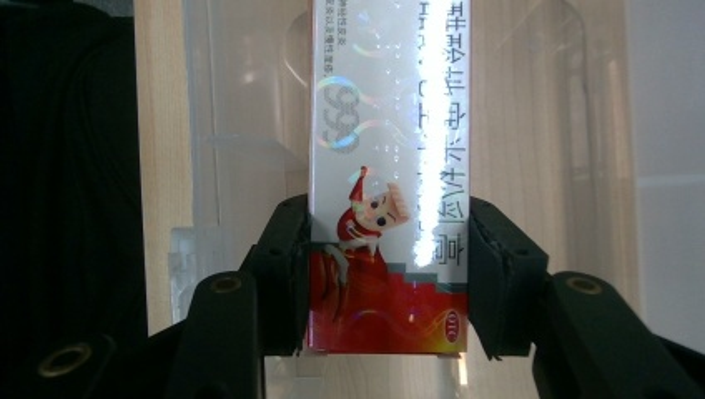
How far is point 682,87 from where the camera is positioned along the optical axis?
203 millimetres

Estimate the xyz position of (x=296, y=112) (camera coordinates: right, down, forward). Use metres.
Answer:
(-0.032, -0.051, 0.211)

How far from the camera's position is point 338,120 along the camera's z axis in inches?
3.62

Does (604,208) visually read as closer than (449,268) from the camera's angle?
No

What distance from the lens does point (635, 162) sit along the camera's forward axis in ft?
0.67

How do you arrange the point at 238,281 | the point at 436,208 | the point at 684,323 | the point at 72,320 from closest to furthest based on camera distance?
the point at 238,281 < the point at 436,208 < the point at 684,323 < the point at 72,320

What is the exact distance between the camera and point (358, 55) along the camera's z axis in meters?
0.09

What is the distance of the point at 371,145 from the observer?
91mm

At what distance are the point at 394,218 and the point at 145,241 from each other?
0.603ft

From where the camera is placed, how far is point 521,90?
20.6 centimetres

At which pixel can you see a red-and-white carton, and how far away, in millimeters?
(389, 167), 91 millimeters

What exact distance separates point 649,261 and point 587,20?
0.465 ft

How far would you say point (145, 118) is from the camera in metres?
0.21

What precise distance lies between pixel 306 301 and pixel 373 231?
23 mm

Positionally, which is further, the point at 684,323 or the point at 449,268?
the point at 684,323

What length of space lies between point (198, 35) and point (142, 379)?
20.7 cm

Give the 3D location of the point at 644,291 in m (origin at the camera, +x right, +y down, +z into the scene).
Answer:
(0.166, 0.053, 0.203)

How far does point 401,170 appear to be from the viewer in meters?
0.09
